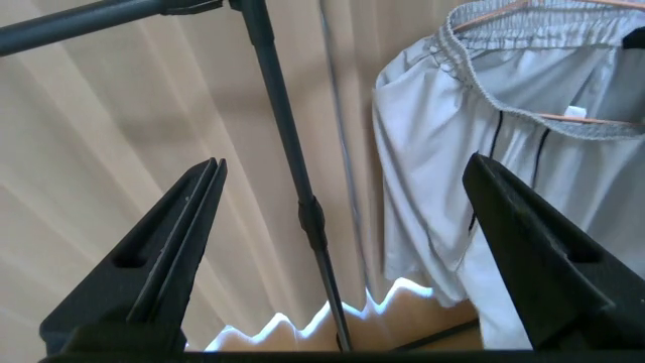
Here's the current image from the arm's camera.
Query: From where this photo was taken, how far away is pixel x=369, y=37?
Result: ~480 mm
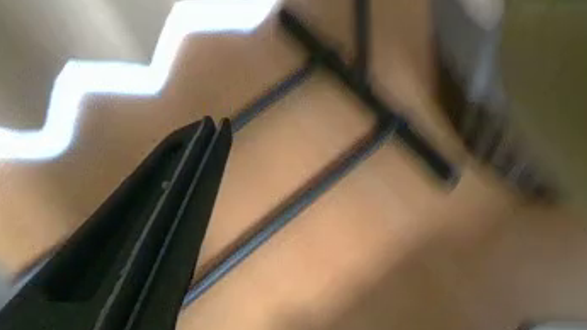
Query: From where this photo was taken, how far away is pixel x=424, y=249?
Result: ~731 mm
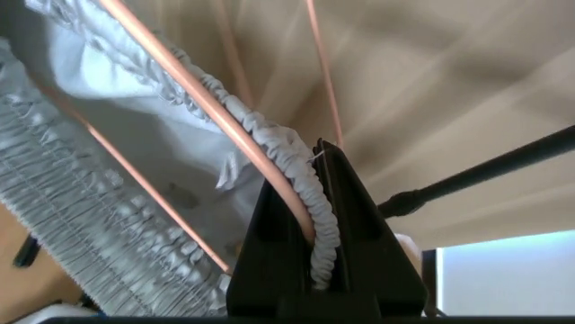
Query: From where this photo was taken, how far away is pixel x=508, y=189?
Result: ~809 mm
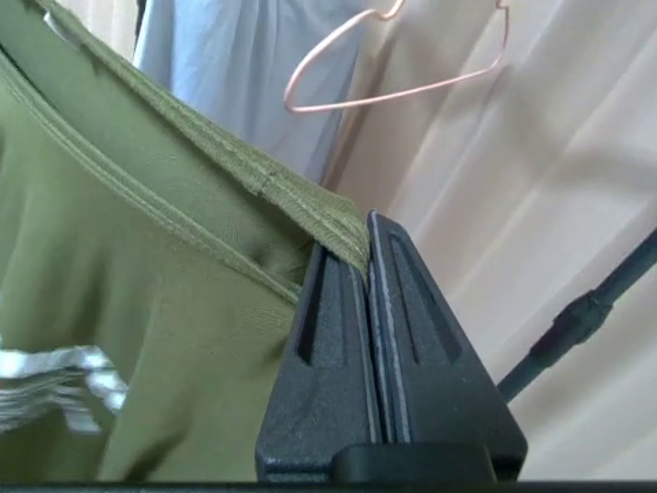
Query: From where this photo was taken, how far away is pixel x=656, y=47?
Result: ~458 mm
